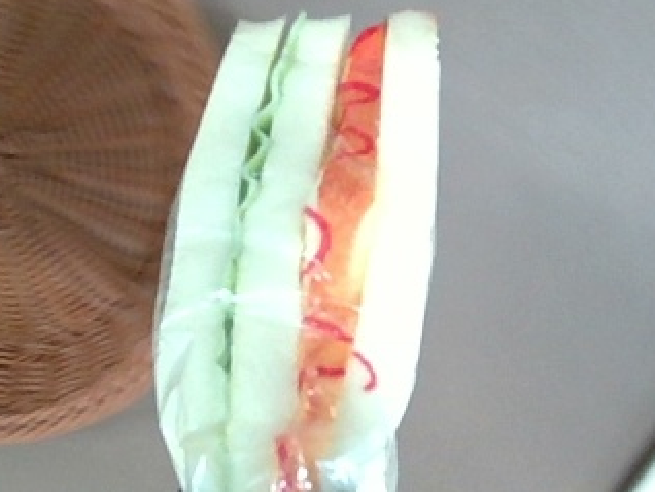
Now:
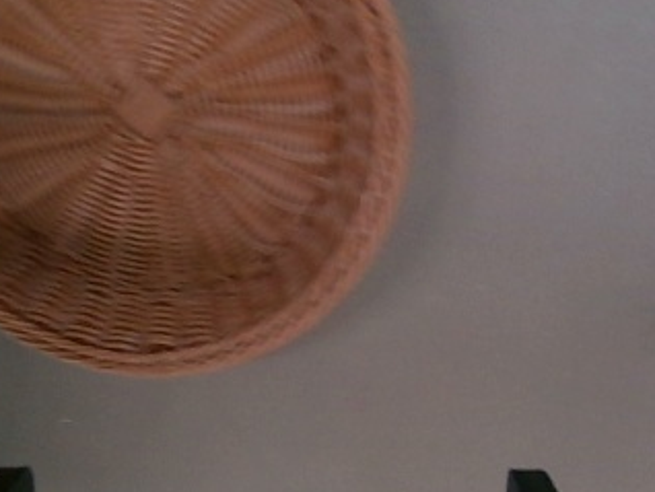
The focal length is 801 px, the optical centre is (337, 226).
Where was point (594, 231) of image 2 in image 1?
hidden
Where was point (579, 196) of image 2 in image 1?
hidden
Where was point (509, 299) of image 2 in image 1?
hidden
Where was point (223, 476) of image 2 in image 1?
out of view
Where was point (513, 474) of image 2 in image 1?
on the gripper
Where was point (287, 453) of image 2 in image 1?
out of view
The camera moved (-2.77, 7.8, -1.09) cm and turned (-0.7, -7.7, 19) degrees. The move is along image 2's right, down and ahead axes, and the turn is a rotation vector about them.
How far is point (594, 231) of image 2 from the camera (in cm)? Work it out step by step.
Match in image 1: hidden, so can't triangulate
Depth by eye ≈ 47.9 cm
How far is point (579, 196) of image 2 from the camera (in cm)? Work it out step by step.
Match in image 1: hidden, so can't triangulate
Depth by eye ≈ 47.4 cm
